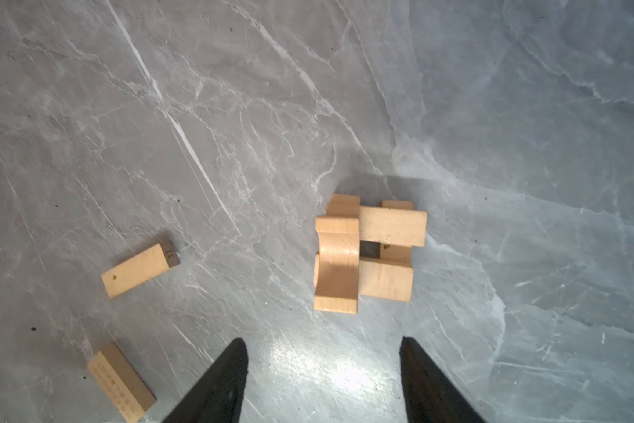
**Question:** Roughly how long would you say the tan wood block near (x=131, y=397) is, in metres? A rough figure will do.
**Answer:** 0.07 metres

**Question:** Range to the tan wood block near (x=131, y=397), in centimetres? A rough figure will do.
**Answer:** 24 centimetres

